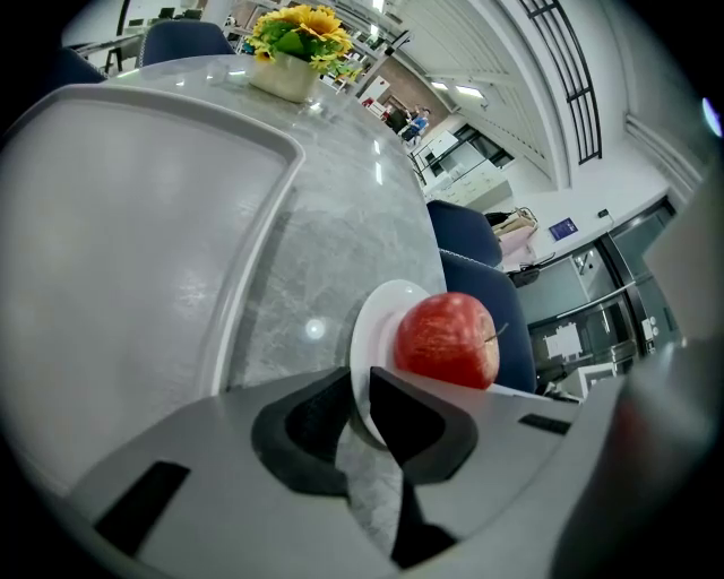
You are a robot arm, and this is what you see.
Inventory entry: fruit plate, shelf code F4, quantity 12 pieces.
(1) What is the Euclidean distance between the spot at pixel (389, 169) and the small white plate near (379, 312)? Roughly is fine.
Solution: 32 cm
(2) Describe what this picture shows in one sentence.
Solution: A fisheye view from a gripper shows a red apple on a white plate beside a large grey tray on a marbled table, with yellow flowers in a pot and dark blue chairs around it.
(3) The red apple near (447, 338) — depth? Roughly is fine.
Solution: 11 cm
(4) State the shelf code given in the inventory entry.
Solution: The shelf code is F4.
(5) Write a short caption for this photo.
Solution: Gripper reaching toward a tabletop
